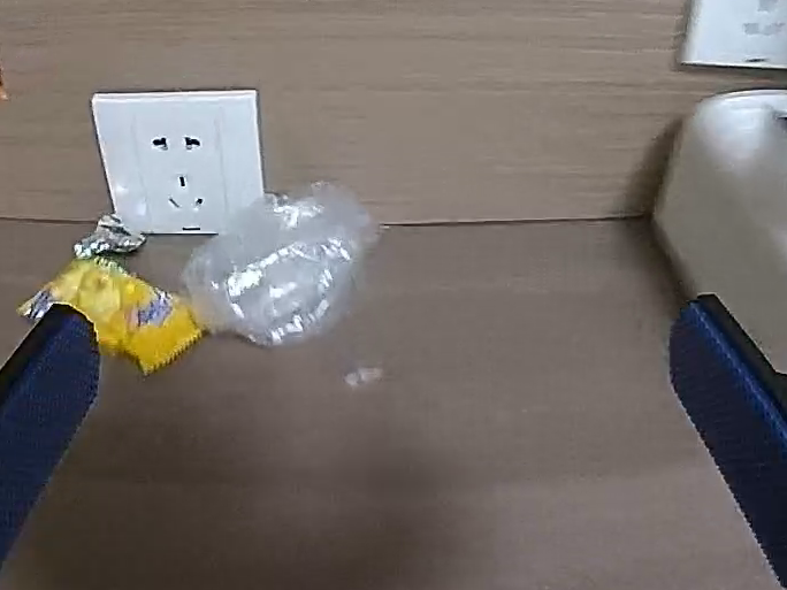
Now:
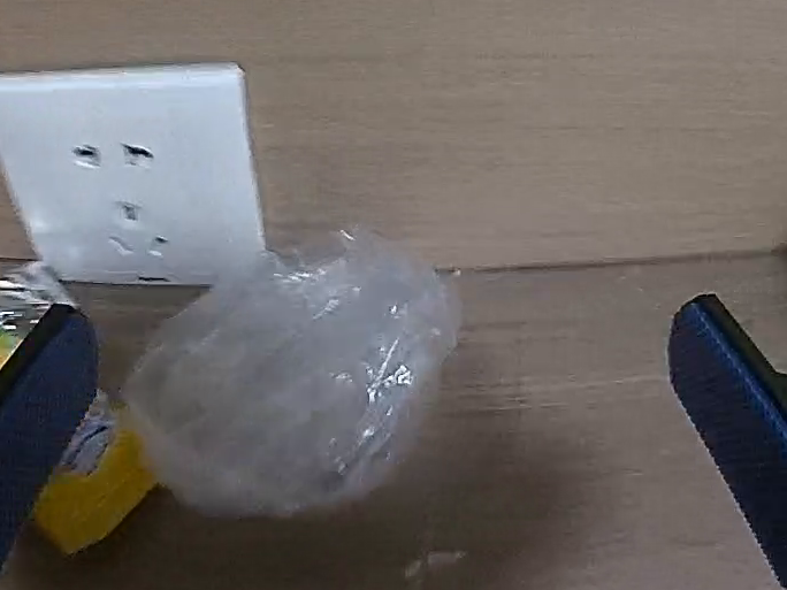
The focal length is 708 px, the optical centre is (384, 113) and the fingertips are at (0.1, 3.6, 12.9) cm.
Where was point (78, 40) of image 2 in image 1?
[159, 72]
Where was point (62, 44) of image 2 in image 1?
[148, 74]
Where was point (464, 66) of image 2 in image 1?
[388, 92]
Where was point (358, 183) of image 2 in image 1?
[327, 167]
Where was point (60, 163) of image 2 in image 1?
[142, 149]
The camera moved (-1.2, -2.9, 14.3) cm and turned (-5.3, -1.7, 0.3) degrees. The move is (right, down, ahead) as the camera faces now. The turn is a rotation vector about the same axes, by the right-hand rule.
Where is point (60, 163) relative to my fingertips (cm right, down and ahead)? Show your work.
Match in image 1: (142, 149)
Lens distortion: large, but it mostly cancels out here
Corrected for the turn = (142, 149) rotated by (5.3, 1.7, -0.3) degrees = (165, 85)
Parallax in x = 165 - 60 = 105 px
Pixels from centre = 165 - 384 = -219 px
Depth = (focal length × move right - pixels from centre × move ahead) / parallax = (708 × (-1.2) - (-219) × 14.3) / 105 = (-849.6 - (-3131.7)) / 105 = 2282.1 / 105 = 21.7 cm
Right of the camera ≈ -10.8 cm
Down from the camera ≈ 1.7 cm
From the fingertips = (right, down, depth) - fingertips = (-10.8, 1.7, 21.7) - (0.1, 3.6, 12.9) = (-10.9, -1.9, 8.8) cm
Between the fingers? no
